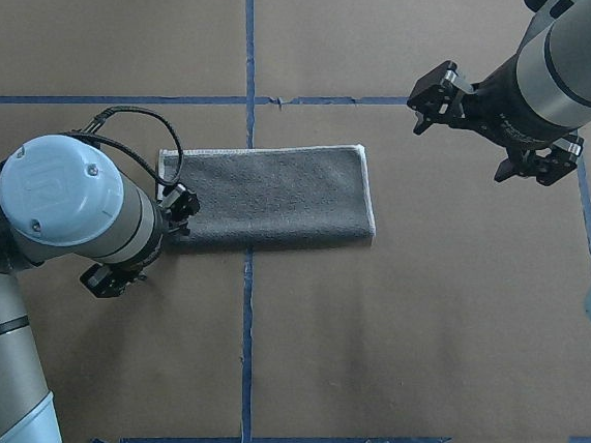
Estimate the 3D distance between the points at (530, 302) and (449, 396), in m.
0.145
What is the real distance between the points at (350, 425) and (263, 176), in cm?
29.3
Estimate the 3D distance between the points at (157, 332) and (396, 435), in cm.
27.7
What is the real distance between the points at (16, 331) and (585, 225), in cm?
63.9
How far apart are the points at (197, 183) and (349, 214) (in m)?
0.180
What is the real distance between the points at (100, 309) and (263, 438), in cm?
22.5
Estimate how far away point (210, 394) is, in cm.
77.2
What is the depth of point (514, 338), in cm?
79.5
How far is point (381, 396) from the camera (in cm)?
77.2
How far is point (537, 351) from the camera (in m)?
0.792
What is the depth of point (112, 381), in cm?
78.0
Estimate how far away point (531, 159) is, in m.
0.665
